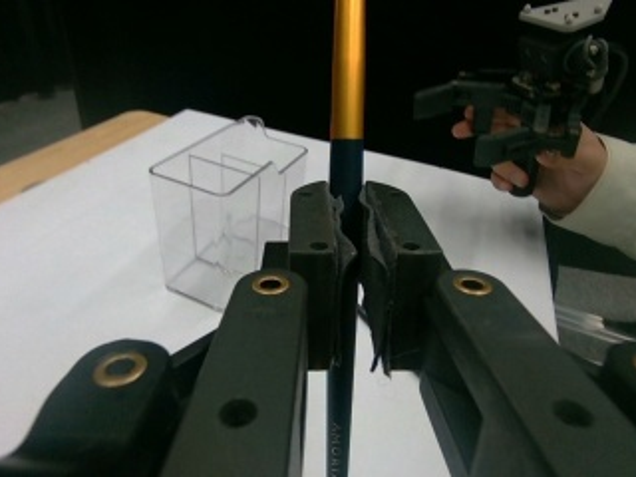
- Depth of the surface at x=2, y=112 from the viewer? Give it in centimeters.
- 221.6 centimeters
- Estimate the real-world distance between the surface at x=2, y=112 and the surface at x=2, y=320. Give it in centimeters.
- 249.1 centimeters
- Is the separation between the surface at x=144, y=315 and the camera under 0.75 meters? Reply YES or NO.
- YES
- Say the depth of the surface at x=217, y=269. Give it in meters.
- 0.307 meters
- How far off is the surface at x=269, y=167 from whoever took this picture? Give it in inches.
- 12.1 inches
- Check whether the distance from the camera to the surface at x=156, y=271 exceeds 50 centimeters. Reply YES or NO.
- NO
